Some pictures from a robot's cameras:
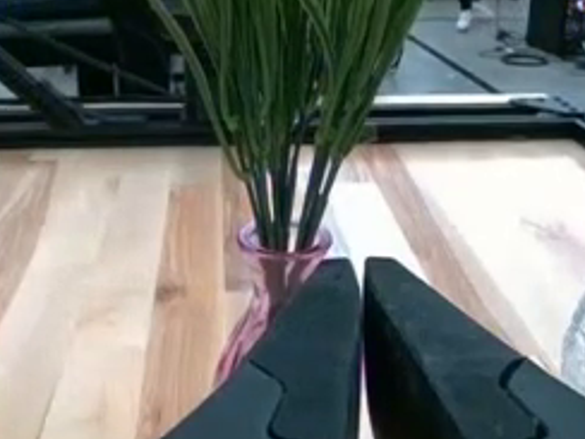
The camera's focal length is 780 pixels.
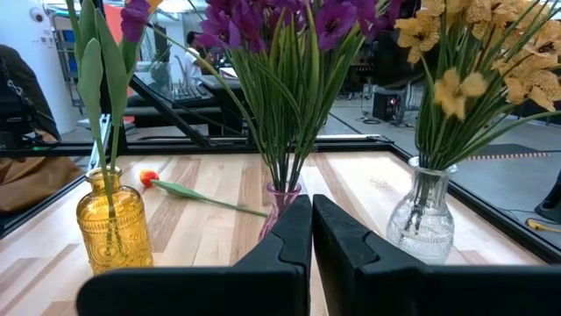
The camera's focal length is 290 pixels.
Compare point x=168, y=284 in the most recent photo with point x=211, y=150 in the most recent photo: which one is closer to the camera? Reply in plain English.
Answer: Of point x=168, y=284 in the most recent photo and point x=211, y=150 in the most recent photo, nearest the camera position is point x=168, y=284 in the most recent photo.
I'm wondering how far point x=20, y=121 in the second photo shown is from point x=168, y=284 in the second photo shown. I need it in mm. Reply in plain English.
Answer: A string stretched from point x=168, y=284 in the second photo shown to point x=20, y=121 in the second photo shown would measure 938 mm.
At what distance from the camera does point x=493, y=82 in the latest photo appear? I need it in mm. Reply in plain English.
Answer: In camera coordinates, point x=493, y=82 in the latest photo has a depth of 237 mm.
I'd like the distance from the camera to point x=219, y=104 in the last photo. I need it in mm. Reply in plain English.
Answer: From where the picture was taken, point x=219, y=104 in the last photo is about 1048 mm away.
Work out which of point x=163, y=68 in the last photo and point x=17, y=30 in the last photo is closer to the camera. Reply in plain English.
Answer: For point x=163, y=68 in the last photo versus point x=17, y=30 in the last photo, closer to the camera is point x=163, y=68 in the last photo.
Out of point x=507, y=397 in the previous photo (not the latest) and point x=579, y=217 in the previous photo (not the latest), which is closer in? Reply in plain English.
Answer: From the camera's viewpoint, the closer of point x=507, y=397 in the previous photo (not the latest) and point x=579, y=217 in the previous photo (not the latest) is point x=507, y=397 in the previous photo (not the latest).
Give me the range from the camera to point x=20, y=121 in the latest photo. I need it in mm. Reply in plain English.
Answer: The range from the camera to point x=20, y=121 in the latest photo is 706 mm.
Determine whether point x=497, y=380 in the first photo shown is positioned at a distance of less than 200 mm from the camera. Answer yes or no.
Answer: Yes.
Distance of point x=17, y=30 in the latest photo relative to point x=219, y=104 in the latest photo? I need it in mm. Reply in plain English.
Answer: distance from point x=219, y=104 in the latest photo to point x=17, y=30 in the latest photo is roughly 3752 mm
